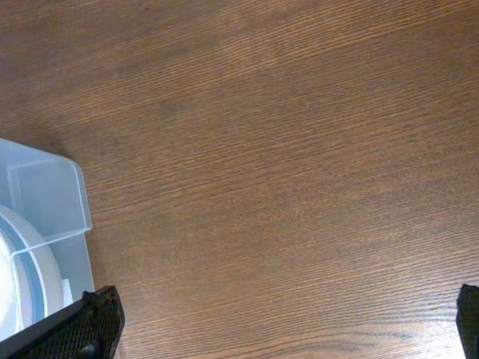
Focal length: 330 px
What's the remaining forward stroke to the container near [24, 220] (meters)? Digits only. 0.182
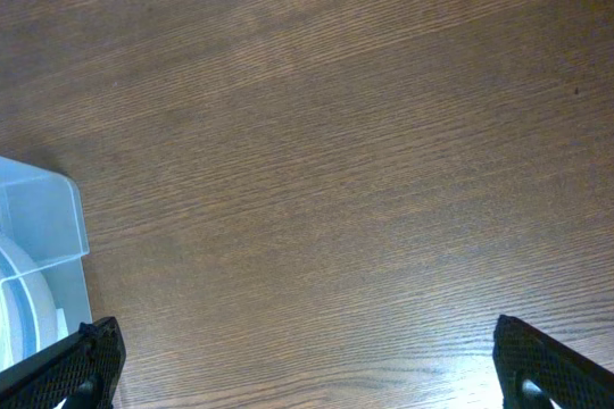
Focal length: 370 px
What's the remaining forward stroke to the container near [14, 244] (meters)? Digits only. 0.184
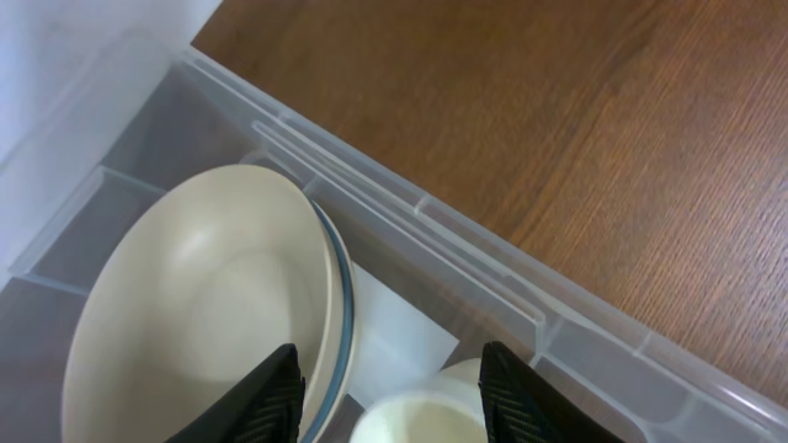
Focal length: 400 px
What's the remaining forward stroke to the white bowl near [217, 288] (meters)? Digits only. 0.171
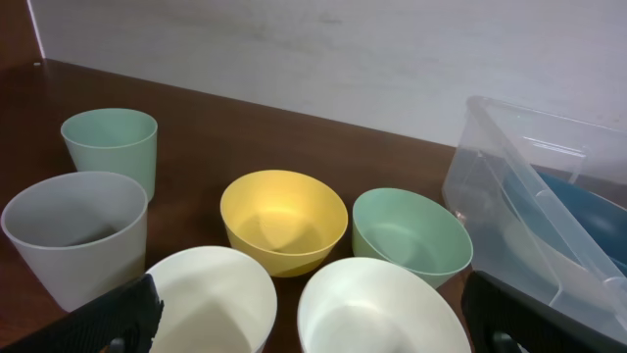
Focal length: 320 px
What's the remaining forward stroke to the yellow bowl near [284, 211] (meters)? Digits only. 0.235
